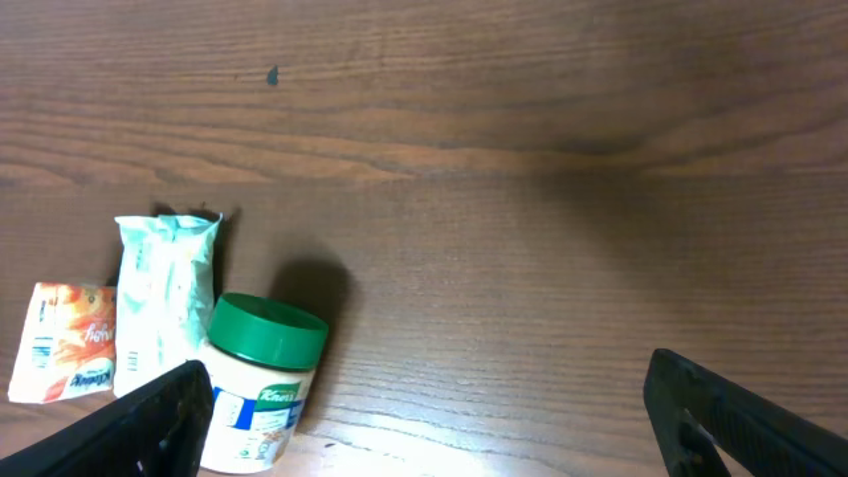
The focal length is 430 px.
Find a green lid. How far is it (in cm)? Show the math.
Location: (263, 330)
Edge pixels: (214, 314), (321, 350)
Size in pixels = √((321 − 214)² + (350 − 314)²) = 113 px
Actual size ≈ 6.1 cm
Depth = focal length × actual size / size in pixels = 430 × 6.1 / 113 = 23.2 cm
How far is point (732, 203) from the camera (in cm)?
24.6
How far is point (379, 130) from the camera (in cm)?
30.0
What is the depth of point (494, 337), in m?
0.262
